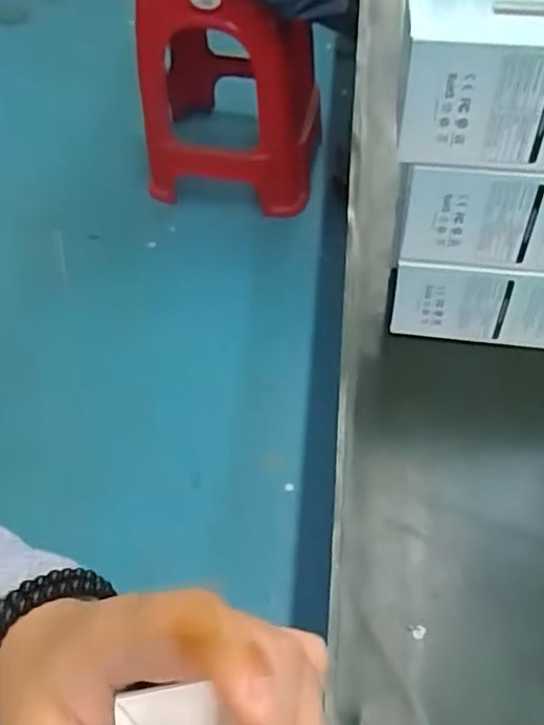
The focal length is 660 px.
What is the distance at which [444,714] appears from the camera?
28.9 cm

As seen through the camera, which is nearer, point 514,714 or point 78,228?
point 514,714

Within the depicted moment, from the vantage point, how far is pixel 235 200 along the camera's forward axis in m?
1.706

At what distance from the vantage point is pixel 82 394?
2.079 meters

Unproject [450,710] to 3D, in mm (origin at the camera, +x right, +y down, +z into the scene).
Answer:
(87, 170, 290)

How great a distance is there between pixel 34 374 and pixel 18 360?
5.6 centimetres

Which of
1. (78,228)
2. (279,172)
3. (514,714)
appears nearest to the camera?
(514,714)

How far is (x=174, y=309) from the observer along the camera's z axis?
1.985 m

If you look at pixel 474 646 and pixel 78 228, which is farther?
pixel 78 228

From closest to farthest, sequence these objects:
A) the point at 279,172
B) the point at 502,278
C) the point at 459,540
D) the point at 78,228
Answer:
the point at 459,540
the point at 502,278
the point at 279,172
the point at 78,228

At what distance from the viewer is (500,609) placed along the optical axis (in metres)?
0.321

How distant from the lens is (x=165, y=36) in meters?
1.450

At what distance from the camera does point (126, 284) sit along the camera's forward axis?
1928mm

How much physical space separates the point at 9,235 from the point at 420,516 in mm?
1754

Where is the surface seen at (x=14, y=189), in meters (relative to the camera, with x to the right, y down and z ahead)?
(-0.641, -0.413, 1.851)

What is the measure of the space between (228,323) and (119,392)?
1.310 ft

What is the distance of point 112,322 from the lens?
6.552 feet

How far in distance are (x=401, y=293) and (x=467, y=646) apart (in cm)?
21.5

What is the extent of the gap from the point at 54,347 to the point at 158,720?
1.912 meters

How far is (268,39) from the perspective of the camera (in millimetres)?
1398

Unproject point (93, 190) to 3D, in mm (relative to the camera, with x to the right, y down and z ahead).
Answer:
(-434, -407, 1806)

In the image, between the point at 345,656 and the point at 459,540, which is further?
the point at 459,540

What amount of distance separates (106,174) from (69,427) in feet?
2.511
